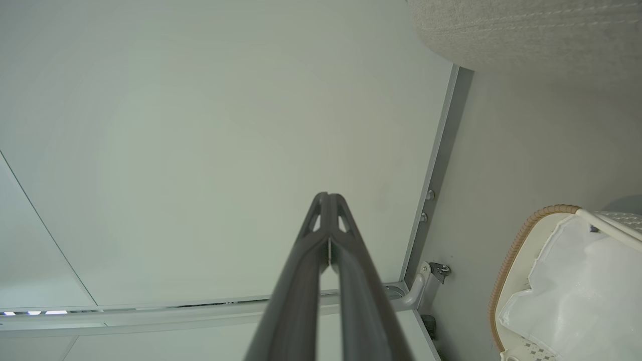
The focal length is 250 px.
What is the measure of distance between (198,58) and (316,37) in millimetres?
277

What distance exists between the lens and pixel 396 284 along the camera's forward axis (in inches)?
43.48

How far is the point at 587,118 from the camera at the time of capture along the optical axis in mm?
416

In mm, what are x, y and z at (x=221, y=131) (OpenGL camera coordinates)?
(-263, 175, -649)

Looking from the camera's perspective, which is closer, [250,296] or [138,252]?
[138,252]

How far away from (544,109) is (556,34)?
45.8 cm

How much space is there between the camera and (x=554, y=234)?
37.5 centimetres

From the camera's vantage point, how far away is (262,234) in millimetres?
844

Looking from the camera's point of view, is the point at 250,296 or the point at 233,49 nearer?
the point at 233,49

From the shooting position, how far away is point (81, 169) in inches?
25.02

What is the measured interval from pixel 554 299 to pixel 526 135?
349 millimetres

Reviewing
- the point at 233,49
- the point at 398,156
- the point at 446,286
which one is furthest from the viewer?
the point at 446,286

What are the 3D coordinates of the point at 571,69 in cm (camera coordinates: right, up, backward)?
(19.4, 9.9, -18.1)

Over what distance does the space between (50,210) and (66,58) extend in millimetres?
444

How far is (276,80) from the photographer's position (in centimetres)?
61.2

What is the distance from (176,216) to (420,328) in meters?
0.916

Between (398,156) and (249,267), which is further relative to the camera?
(249,267)

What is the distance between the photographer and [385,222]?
90.0 centimetres

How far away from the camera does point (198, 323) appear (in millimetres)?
897

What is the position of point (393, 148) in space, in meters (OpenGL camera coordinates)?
(0.218, 0.151, -0.753)

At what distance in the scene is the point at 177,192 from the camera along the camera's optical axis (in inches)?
28.11

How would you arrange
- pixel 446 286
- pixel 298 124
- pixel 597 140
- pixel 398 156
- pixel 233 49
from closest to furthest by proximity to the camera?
1. pixel 597 140
2. pixel 233 49
3. pixel 298 124
4. pixel 398 156
5. pixel 446 286

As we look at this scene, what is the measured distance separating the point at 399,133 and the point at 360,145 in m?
0.119
